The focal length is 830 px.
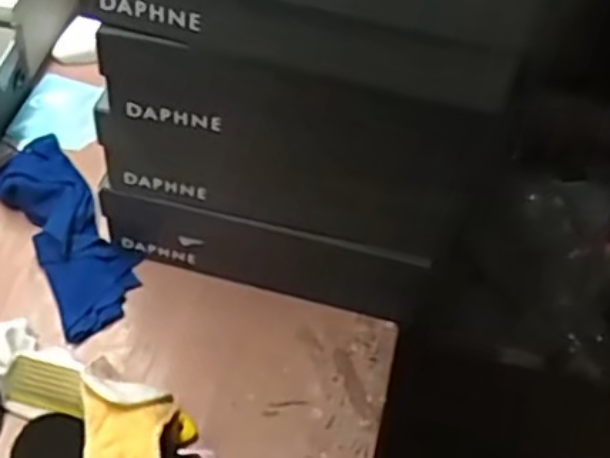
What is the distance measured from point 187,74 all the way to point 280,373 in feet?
0.921

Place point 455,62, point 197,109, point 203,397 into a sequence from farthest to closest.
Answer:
point 203,397 > point 197,109 > point 455,62

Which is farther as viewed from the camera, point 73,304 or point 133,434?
point 73,304

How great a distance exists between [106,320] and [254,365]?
0.139 m

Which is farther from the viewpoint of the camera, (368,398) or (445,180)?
(368,398)

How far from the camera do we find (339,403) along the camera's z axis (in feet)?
2.328

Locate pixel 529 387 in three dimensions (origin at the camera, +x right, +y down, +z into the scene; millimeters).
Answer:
(287, 202, 1108)

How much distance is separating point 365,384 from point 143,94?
31.3 centimetres

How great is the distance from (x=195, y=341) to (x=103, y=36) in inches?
11.74

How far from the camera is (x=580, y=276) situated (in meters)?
1.239

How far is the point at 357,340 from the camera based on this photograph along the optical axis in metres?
0.757

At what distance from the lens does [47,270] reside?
760mm

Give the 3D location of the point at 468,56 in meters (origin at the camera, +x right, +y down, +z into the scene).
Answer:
(0.098, -0.105, 0.505)

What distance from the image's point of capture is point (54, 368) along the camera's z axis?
0.676 m

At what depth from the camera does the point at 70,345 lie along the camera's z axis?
72.0cm

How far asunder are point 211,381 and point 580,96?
2.604 ft

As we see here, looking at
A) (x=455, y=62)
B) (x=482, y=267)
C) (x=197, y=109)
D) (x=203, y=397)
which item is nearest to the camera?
(x=455, y=62)

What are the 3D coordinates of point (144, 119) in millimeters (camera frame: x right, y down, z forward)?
(-121, -82, 614)

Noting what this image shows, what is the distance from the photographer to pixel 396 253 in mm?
700

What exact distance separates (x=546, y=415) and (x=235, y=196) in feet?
2.140

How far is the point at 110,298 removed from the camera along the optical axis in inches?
29.46

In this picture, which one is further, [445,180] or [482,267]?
[482,267]

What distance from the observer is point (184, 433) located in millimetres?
676
